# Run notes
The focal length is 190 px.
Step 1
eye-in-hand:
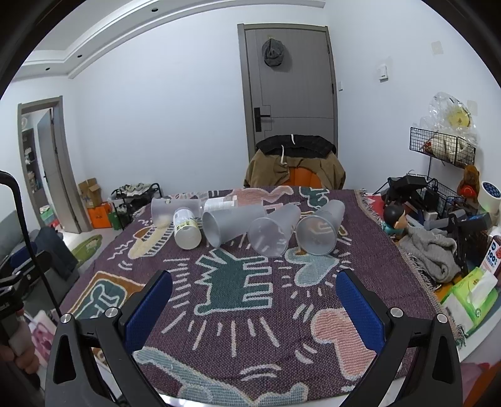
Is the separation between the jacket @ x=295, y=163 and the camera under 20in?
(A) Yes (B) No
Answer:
B
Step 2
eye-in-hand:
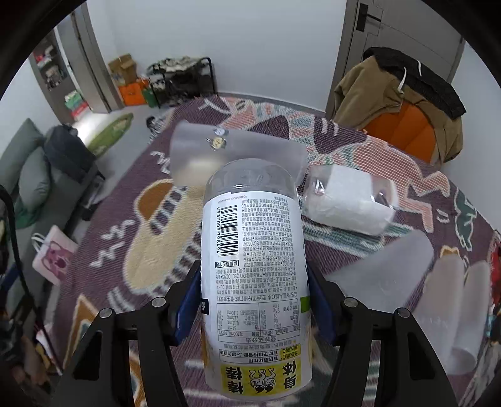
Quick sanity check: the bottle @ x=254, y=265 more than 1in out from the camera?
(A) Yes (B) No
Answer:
A
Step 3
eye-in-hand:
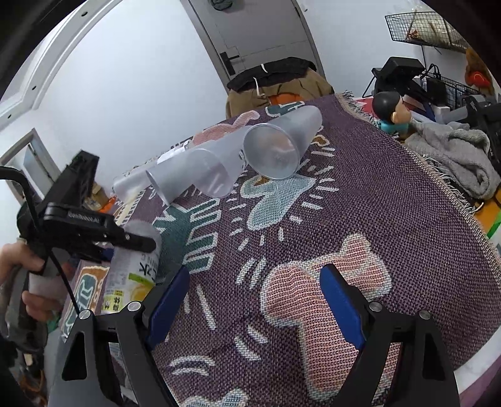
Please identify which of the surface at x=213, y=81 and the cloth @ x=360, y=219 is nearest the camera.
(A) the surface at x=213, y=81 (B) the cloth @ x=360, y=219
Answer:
B
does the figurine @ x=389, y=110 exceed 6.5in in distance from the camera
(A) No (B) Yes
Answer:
B
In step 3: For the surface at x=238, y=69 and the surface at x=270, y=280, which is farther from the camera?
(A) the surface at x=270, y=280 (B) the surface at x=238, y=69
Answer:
B
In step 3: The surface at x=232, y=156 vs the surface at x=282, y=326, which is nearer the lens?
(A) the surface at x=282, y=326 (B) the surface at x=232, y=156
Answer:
A
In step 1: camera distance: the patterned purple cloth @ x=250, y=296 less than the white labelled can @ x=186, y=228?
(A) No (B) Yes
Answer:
B
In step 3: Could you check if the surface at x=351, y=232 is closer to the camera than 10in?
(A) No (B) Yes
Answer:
B
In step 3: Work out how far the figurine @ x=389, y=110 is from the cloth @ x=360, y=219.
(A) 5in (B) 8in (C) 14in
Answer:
B
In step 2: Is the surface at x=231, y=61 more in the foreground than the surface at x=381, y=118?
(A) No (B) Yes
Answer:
A
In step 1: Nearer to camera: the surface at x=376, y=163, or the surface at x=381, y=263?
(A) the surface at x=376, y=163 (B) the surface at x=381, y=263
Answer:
B
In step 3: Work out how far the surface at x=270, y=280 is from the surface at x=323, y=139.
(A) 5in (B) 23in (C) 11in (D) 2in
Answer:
C
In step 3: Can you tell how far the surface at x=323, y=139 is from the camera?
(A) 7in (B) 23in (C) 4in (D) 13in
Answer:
D
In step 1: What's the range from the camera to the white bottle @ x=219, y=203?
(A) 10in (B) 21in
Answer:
B
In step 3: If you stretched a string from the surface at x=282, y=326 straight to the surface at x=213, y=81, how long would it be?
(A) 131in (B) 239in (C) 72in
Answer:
C
